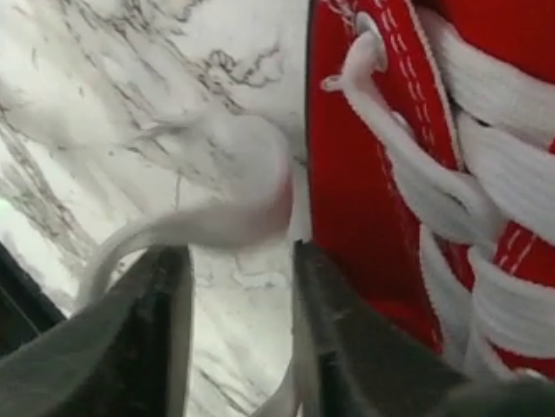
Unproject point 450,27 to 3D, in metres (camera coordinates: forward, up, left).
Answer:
(0.095, 0.024, -0.023)

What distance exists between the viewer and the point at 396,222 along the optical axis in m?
0.133

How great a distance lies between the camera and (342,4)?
0.114 metres

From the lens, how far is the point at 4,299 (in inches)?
15.66

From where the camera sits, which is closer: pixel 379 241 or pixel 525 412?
pixel 525 412

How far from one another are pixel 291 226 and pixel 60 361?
11.9 cm

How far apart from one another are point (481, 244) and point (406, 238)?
1.20 inches

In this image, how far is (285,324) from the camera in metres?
0.230

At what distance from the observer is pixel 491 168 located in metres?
0.093

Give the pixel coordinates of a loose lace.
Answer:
(197,224)

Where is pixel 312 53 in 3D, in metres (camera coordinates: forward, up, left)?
(0.131, 0.028, -0.006)

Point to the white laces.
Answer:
[544, 209]

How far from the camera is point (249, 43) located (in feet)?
0.603

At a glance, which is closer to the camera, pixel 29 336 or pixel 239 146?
pixel 239 146

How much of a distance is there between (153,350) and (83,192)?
0.204m

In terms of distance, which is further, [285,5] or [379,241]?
[285,5]

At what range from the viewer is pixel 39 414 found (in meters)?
0.062

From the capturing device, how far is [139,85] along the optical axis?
22.7 cm

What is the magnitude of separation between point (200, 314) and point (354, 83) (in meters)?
0.175
